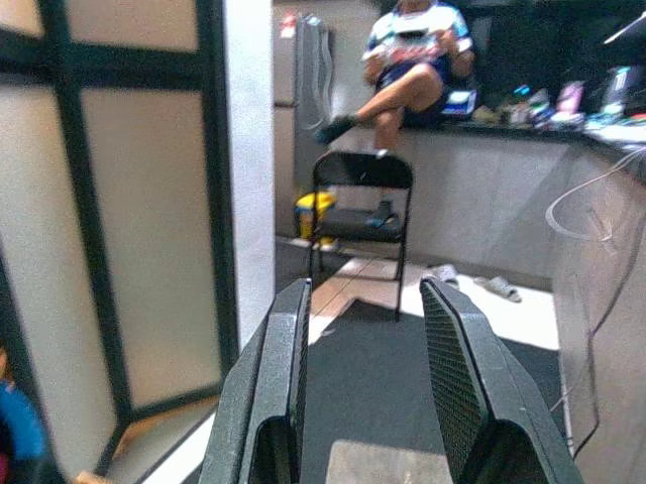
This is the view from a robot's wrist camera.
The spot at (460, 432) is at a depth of 7.8 cm.
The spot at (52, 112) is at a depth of 81.1 cm.
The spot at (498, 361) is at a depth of 7.7 cm.
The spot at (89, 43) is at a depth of 82.9 cm.
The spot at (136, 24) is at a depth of 85.8 cm.
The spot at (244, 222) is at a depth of 113.8 cm.
